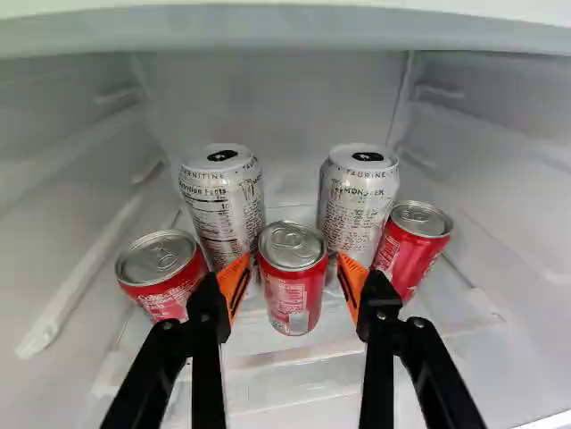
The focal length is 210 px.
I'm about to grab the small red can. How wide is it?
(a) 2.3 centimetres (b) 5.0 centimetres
b

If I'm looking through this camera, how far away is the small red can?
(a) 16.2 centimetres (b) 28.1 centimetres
a

